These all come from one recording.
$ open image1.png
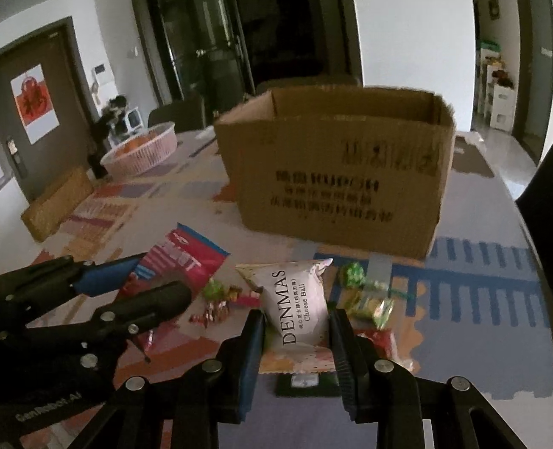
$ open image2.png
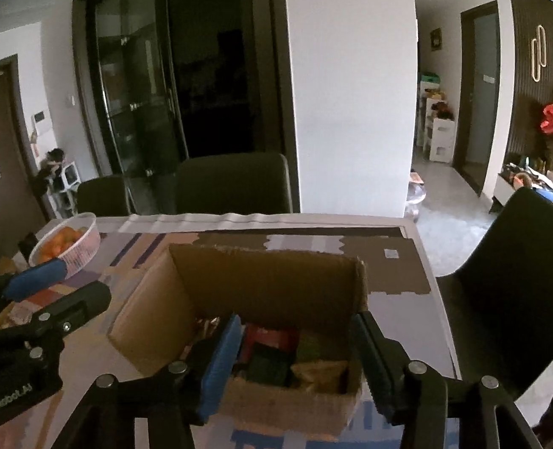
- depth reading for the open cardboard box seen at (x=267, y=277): 0.293 m
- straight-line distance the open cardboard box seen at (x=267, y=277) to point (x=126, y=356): 0.182 m
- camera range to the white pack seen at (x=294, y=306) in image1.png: 0.111 m
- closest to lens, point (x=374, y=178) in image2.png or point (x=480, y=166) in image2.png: point (x=374, y=178) in image2.png
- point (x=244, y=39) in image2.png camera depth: 1.245 m
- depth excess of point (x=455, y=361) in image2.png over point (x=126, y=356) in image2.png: 0.052 m
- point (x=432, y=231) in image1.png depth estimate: 0.223 m
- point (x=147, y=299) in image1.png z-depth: 0.112 m
